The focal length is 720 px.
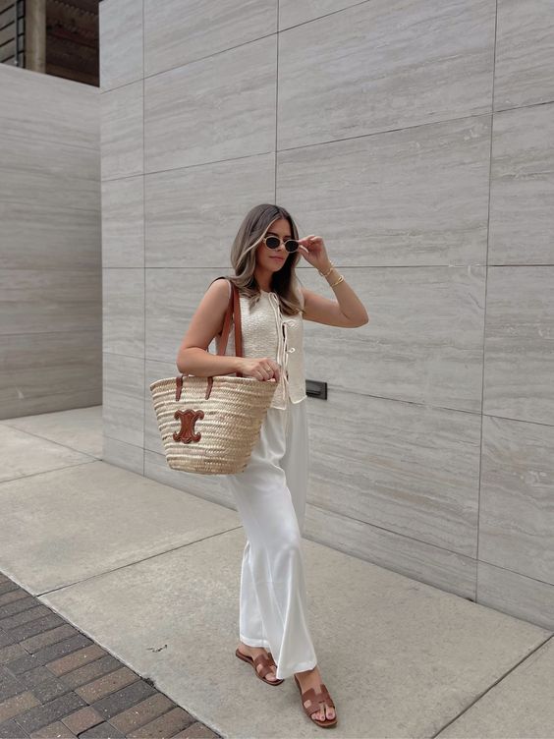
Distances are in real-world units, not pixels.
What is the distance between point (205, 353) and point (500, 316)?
5.16 ft

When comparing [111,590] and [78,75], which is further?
[78,75]

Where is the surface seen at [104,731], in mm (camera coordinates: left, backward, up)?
(632, -2637, -1326)

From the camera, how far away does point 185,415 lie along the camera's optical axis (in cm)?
267

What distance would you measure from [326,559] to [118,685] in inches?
62.5

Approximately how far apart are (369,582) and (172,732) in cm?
156

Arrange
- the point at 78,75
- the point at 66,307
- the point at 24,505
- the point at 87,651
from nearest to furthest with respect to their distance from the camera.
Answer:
the point at 87,651
the point at 24,505
the point at 66,307
the point at 78,75

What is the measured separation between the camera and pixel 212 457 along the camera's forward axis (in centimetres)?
259

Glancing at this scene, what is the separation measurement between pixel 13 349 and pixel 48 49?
26.6 ft

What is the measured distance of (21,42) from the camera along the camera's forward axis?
502 inches

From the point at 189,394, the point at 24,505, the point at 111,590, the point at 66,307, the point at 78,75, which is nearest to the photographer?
the point at 189,394

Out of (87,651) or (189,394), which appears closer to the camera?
(189,394)

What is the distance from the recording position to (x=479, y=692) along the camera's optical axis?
2.87 metres

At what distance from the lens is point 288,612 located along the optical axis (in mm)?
2631

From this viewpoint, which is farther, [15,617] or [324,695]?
[15,617]

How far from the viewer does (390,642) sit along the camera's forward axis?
327cm

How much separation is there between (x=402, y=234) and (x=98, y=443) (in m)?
4.18

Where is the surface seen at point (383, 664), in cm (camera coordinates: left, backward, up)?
(-46, -307, -126)

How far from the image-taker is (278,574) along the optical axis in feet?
8.72

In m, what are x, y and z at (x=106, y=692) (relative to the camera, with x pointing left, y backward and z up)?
(0.68, -2.88, -1.29)

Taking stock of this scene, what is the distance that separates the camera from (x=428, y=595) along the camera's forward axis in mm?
3750

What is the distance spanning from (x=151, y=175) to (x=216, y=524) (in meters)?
2.71

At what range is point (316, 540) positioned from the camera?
4.48m
